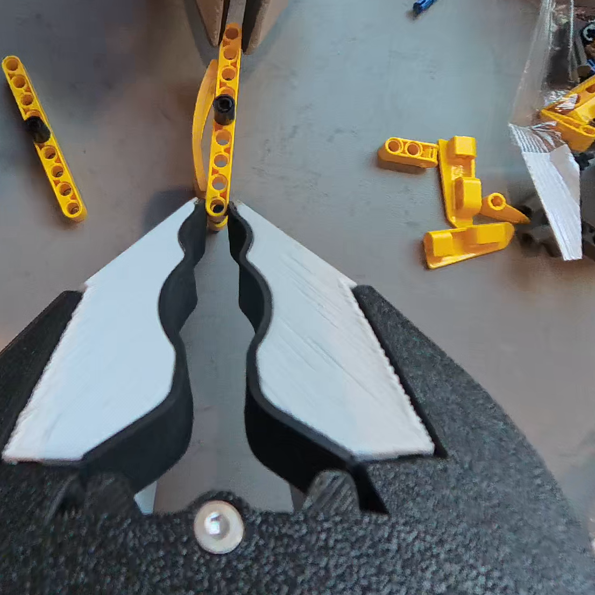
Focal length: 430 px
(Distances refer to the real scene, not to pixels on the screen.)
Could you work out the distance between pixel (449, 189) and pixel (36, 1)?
around 19.3cm
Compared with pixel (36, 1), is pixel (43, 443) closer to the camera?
yes
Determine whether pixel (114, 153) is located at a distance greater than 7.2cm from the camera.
yes
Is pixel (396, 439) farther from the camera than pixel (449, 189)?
no
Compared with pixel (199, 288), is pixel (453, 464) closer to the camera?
yes
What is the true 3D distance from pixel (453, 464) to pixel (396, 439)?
around 0.8cm
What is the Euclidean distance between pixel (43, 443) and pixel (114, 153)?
around 13.3cm
